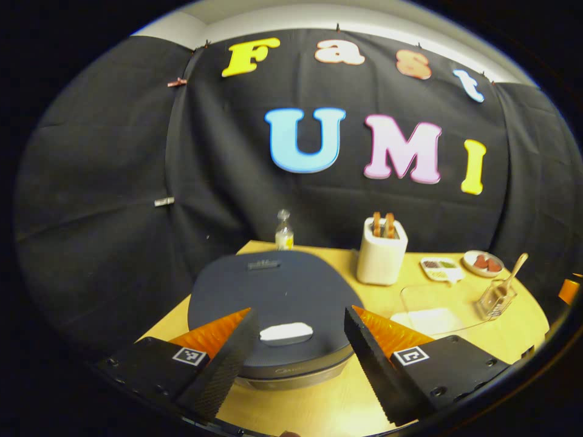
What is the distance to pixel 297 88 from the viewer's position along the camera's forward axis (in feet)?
2.157

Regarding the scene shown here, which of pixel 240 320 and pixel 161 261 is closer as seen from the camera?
pixel 240 320

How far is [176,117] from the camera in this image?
0.717 m

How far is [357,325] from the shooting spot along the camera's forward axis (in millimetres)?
105

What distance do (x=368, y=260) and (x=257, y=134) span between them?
0.699m

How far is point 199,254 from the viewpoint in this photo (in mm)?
870

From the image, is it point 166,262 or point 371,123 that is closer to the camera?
point 371,123

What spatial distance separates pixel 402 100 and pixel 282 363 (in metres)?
0.992

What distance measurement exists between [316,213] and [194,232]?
584 mm

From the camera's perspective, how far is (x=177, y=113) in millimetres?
712

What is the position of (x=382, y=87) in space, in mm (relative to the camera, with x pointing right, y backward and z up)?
(380, -581, 652)

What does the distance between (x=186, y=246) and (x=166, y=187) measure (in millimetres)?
342

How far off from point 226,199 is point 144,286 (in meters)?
0.590

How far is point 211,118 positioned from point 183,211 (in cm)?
51.6

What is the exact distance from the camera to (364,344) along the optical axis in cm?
8.4

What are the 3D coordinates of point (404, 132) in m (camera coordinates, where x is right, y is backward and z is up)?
(0.460, -0.626, 0.407)

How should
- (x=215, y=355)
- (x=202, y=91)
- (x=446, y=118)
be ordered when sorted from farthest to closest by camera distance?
(x=202, y=91) → (x=446, y=118) → (x=215, y=355)

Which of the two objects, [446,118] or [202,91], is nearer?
[446,118]

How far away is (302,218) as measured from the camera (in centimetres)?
81.1

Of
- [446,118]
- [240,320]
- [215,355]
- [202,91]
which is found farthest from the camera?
[202,91]

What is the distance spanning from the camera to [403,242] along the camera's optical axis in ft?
1.516

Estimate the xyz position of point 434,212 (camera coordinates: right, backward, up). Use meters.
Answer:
(0.627, -0.685, 0.032)

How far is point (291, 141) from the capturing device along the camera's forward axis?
0.733 m
